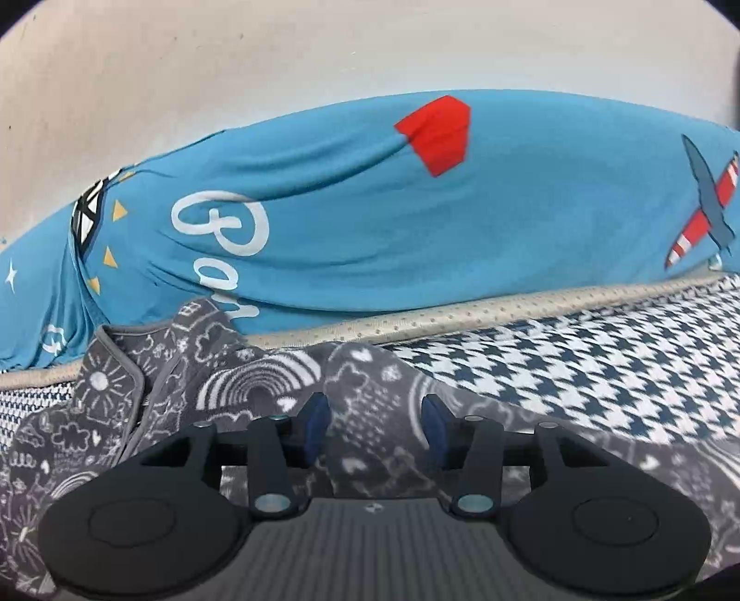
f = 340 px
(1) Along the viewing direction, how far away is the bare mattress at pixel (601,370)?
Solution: In this image, the depth of the bare mattress at pixel (601,370) is roughly 17.9 centimeters.
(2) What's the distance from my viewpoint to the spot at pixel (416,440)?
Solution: The z-distance from the camera to the spot at pixel (416,440) is 15.6 centimeters.
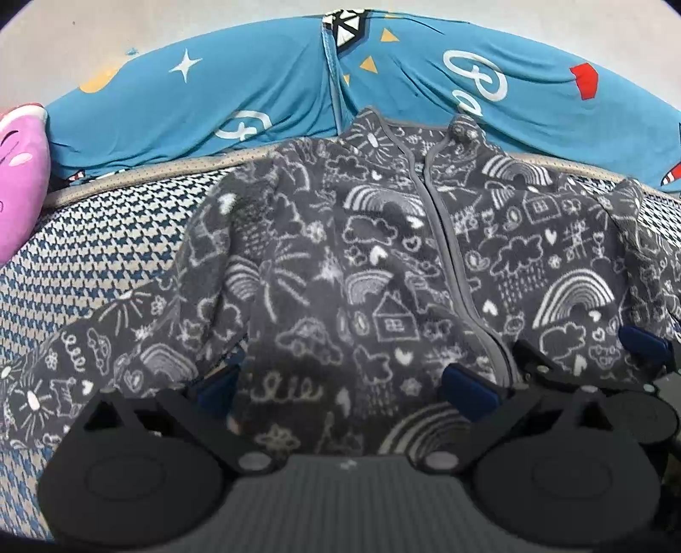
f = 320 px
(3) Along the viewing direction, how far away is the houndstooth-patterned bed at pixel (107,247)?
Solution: In this image, the depth of the houndstooth-patterned bed at pixel (107,247) is roughly 26.0 centimeters.
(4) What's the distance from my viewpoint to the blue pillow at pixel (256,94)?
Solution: The z-distance from the camera to the blue pillow at pixel (256,94) is 31.0 centimeters.
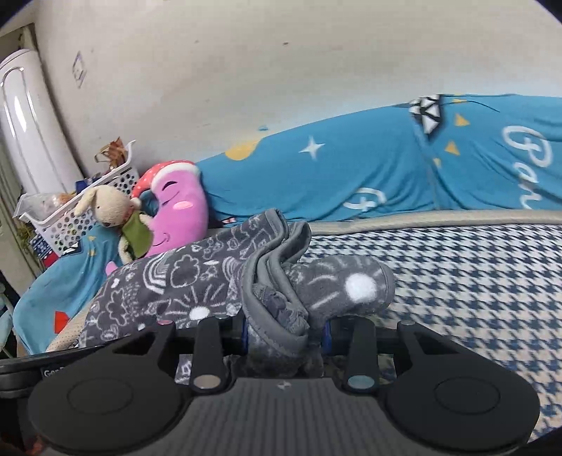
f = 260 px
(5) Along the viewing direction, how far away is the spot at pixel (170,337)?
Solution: In this image, the depth of the spot at pixel (170,337) is roughly 7.8 centimeters.
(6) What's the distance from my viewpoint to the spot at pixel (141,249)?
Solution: The z-distance from the camera to the spot at pixel (141,249) is 59.2 centimeters.
